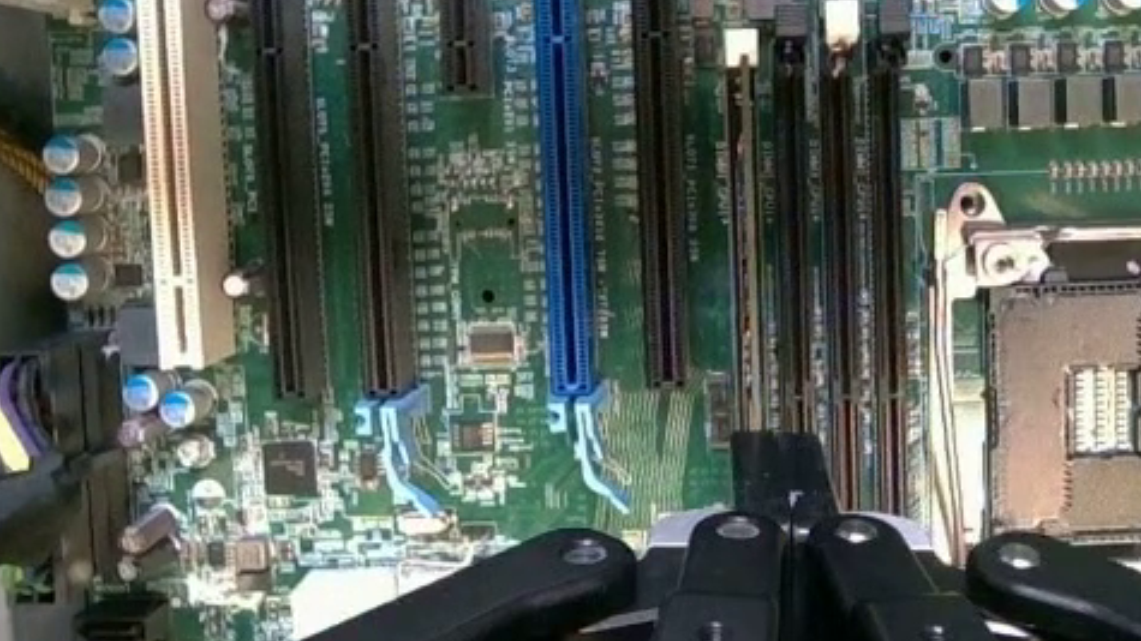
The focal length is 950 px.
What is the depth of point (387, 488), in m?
0.214
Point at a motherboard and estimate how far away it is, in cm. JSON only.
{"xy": [529, 140], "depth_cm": 21.0}
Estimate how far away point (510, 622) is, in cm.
9.2
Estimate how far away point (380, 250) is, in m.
0.202
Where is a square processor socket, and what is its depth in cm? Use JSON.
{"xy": [1101, 368], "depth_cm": 20.9}
